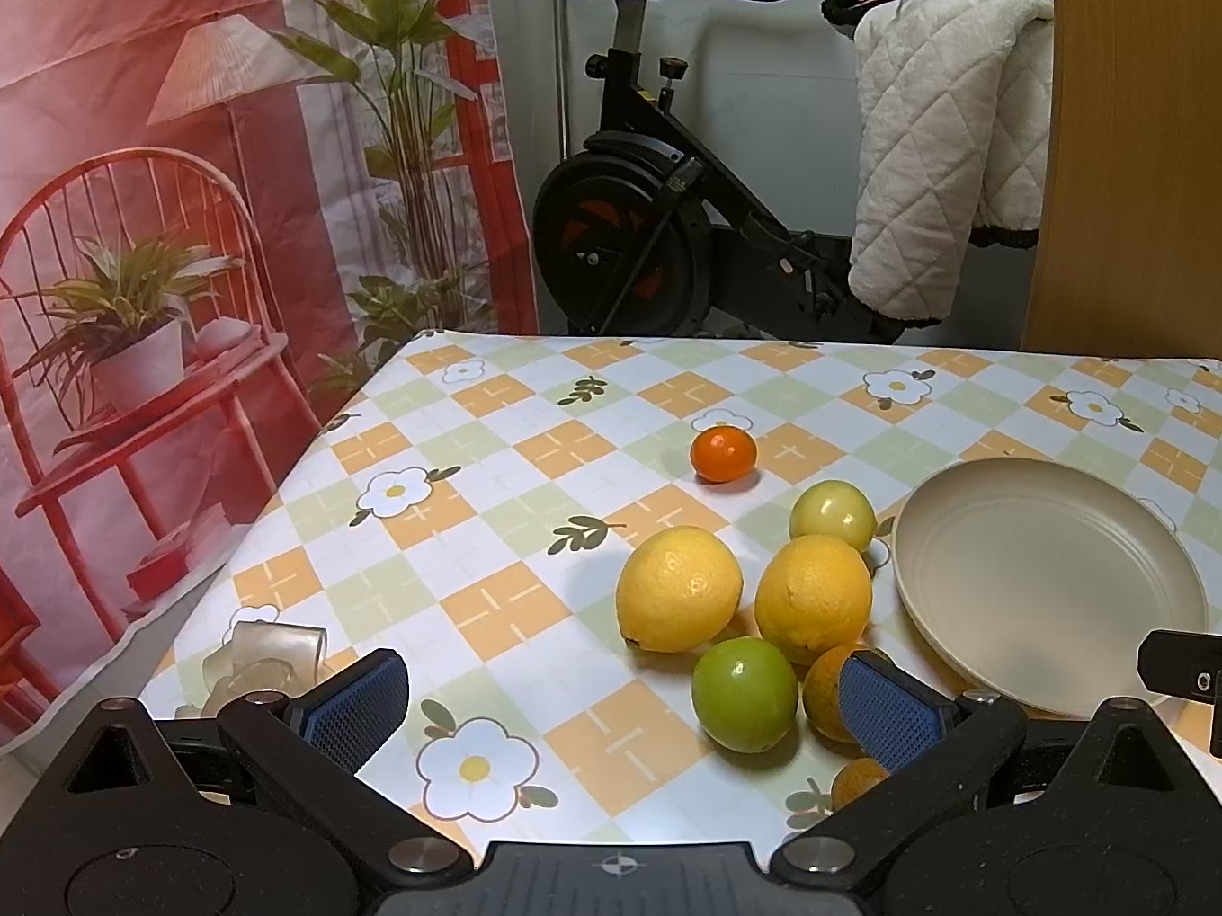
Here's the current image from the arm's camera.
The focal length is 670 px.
Q: Would the camera flash's light be weaker by the time it reached the green fruit at (744, 683) than at the small orange at (724, 452)?
[A] yes
[B] no
A: [B] no
Q: With a dark bar growing down from the image's top, would the small orange at (724, 452) stay uncovered longer than the green fruit at (744, 683)?
[A] yes
[B] no
A: [B] no
Q: Reading the picture as a north-up map, is the green fruit at (744, 683) further south than the small orange at (724, 452)?
[A] no
[B] yes
A: [B] yes
